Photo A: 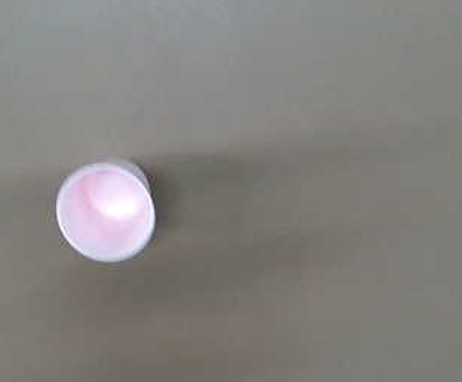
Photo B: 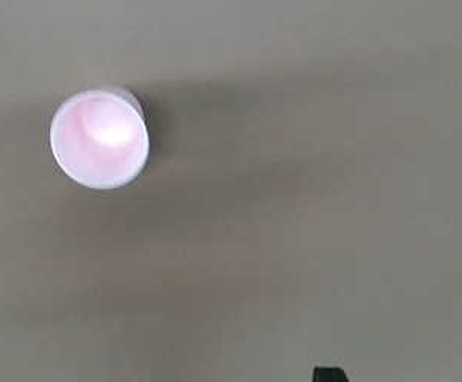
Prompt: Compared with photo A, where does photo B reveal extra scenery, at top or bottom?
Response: bottom

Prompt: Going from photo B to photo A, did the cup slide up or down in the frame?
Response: down

